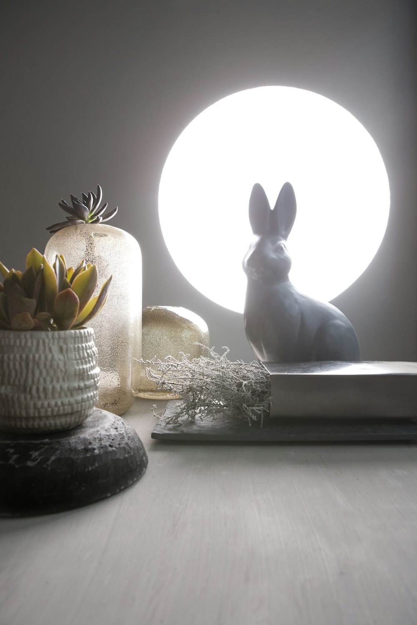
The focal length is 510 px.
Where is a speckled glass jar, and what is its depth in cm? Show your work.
Position in the image: (116, 306)
Opposite edges: (96, 223), (127, 407)
Apparent size = √((127 - 96)² + (407 - 223)²) = 187 px
Actual size ≈ 22.4 cm
Depth = focal length · actual size / apparent size = 510 · 22.4 / 187 = 61.1 cm
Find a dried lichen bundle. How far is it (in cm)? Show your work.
Position in the image: (213, 385)
Opposite edges: (147, 372), (269, 396)
Apparent size = √((269 - 147)² + (396 - 372)²) = 124 px
Actual size ≈ 13.5 cm
Depth = focal length · actual size / apparent size = 510 · 13.5 / 124 = 55.5 cm
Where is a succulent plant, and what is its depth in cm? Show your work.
Position in the image: (84, 211)
Opposite edges: (46, 228), (116, 206)
Apparent size = √((116 - 46)² + (228 - 206)²) = 73 px
Actual size ≈ 8.8 cm
Depth = focal length · actual size / apparent size = 510 · 8.8 / 73 = 61.5 cm
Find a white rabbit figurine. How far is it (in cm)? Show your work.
Position in the image: (280, 300)
Opposite edges: (252, 190), (309, 360)
Apparent size = √((309 - 252)² + (360 - 190)²) = 179 px
Actual size ≈ 22.8 cm
Depth = focal length · actual size / apparent size = 510 · 22.8 / 179 = 65.0 cm
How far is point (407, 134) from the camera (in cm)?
95.7
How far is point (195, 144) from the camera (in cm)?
96.4
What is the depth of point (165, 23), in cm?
96.7
